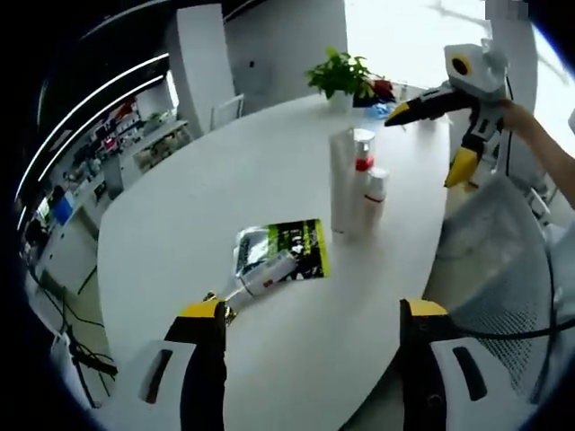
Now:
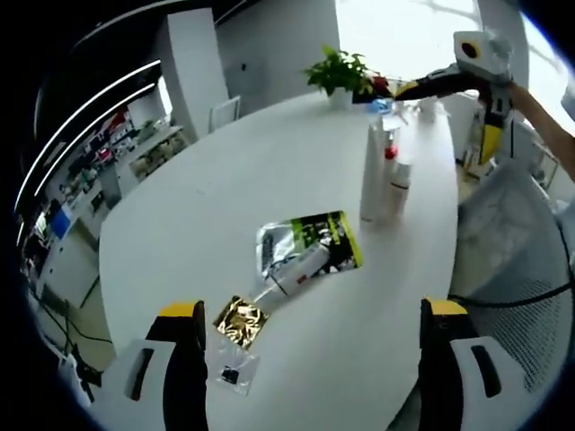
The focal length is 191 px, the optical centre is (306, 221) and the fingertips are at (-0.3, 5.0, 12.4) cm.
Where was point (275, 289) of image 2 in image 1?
[243, 291]
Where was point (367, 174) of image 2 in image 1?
[333, 187]
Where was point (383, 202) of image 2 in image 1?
[354, 214]
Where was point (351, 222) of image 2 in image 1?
[325, 231]
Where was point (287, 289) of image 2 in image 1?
[253, 292]
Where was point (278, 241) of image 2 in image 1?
[255, 244]
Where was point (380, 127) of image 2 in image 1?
[350, 139]
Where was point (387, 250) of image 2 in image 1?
[357, 263]
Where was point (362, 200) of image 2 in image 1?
[332, 212]
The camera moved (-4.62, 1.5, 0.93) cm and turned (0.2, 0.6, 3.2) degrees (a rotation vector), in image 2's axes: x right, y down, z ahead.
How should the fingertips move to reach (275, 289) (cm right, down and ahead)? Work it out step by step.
Same point in image 1: (243, 291)
Lens distortion: too large to triangulate
Depth ≈ 24.0 cm
Right of the camera ≈ -4.1 cm
Down from the camera ≈ 9.0 cm
From the fingertips = (right, down, depth) - fingertips = (-4.1, 9.0, 24.0) - (-0.3, 5.0, 12.4) = (-3.8, 4.0, 11.6) cm
Between the fingers? no
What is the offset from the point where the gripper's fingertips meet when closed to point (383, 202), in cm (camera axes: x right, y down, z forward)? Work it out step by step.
Same point in image 1: (354, 214)
Lens distortion: too large to triangulate
Depth ≈ 30.2 cm
Right of the camera ≈ 12.9 cm
Down from the camera ≈ -3.2 cm
From the fingertips = (right, down, depth) - fingertips = (12.9, -3.2, 30.2) - (-0.3, 5.0, 12.4) = (13.2, -8.2, 17.8) cm
Between the fingers? no
